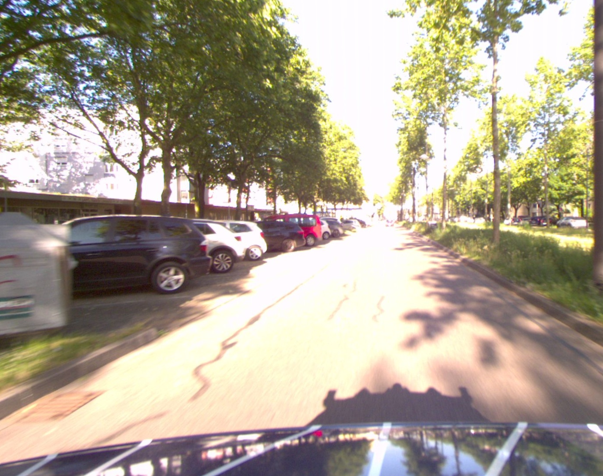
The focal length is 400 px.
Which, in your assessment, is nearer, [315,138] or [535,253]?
[535,253]

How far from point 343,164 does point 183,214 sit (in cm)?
2461

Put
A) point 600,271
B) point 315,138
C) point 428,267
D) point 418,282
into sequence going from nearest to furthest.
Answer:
point 600,271
point 418,282
point 428,267
point 315,138

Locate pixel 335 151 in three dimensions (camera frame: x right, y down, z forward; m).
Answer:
(5.06, -11.70, 54.07)

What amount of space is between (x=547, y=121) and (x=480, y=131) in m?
14.2

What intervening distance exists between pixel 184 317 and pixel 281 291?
2.70m

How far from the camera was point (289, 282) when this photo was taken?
1119 centimetres

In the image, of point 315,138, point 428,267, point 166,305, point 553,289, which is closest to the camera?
point 553,289

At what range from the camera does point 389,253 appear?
17844 millimetres

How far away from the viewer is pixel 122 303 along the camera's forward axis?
357 inches

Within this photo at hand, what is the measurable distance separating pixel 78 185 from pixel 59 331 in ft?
232

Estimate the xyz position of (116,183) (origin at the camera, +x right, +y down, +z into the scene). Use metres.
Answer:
(-26.85, -8.40, 68.40)

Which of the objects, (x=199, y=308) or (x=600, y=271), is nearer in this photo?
(x=600, y=271)

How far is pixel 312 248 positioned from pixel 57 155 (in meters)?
61.3

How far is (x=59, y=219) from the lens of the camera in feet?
134

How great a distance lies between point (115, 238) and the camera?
8.70m

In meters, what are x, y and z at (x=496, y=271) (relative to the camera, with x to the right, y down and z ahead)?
(5.07, 0.88, 9.58)

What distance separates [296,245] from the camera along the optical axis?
1911 centimetres

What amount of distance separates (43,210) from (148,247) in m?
42.9

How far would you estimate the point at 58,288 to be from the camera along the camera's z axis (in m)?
5.54

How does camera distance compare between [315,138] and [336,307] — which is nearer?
[336,307]

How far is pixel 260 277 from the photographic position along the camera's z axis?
12.2 metres

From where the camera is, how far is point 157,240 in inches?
353
